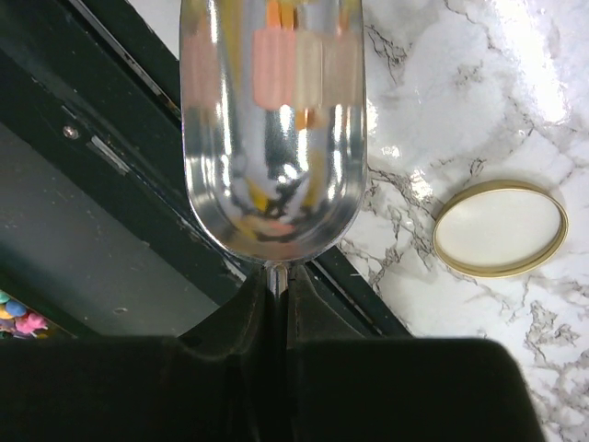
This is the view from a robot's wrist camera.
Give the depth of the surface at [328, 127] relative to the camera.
0.111 m

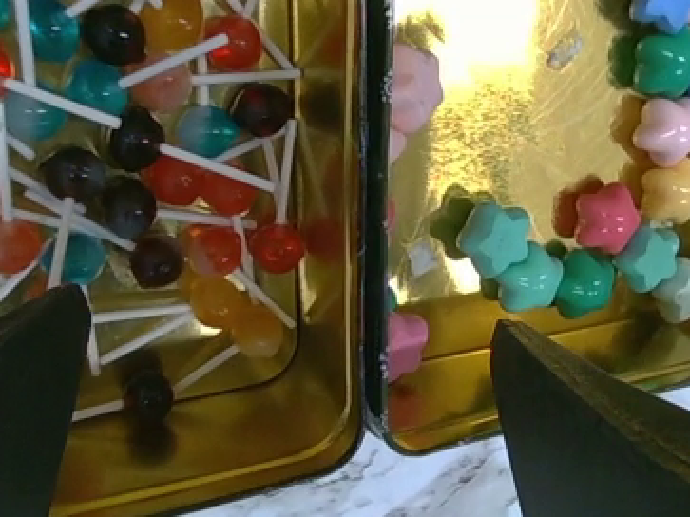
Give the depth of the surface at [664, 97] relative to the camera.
0.249 m

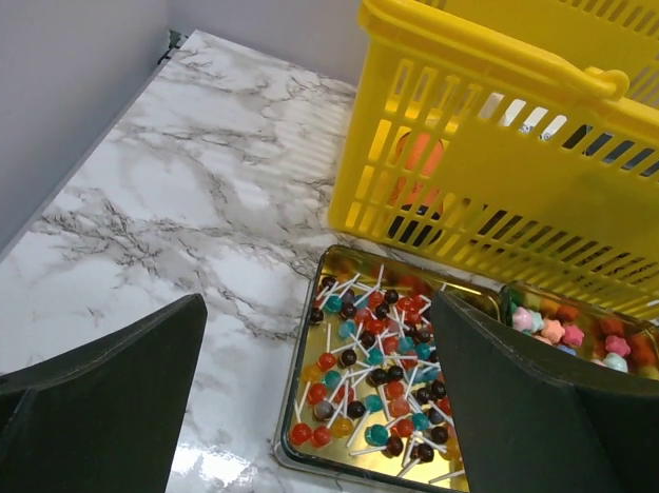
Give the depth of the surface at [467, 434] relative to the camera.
0.105 m

